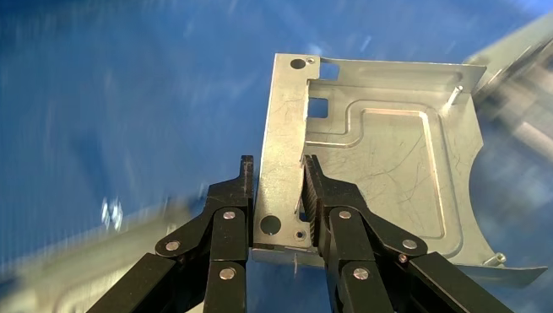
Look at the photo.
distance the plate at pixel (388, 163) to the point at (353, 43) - 13.7 cm
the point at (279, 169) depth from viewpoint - 16.4 cm
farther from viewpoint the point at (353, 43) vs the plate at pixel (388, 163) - the point at (353, 43)
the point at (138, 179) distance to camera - 20.5 cm
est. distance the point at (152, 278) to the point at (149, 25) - 26.2 cm
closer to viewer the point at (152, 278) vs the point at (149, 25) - the point at (152, 278)
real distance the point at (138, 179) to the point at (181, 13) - 17.2 cm
